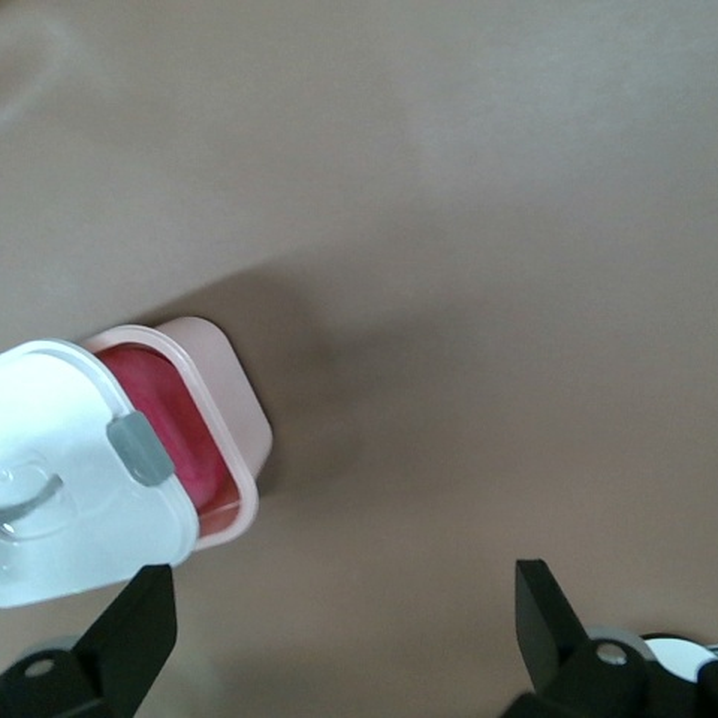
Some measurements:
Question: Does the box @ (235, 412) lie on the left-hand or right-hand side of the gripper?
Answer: Left

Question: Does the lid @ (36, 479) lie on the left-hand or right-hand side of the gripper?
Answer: Left

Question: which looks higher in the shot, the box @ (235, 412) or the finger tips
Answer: The box @ (235, 412)

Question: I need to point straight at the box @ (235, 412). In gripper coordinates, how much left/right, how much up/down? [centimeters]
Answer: 13.7 centimeters left, 4.1 centimeters down

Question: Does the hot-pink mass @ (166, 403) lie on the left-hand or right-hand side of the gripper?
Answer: Left

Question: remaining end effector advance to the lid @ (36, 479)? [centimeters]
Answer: 32.1 centimeters

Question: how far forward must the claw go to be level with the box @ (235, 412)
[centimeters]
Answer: 42.4 centimeters

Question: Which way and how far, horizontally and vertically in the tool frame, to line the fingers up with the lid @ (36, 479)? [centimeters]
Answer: 28.3 centimeters left, 7.8 centimeters down

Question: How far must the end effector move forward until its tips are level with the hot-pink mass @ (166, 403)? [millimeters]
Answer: 357 millimeters

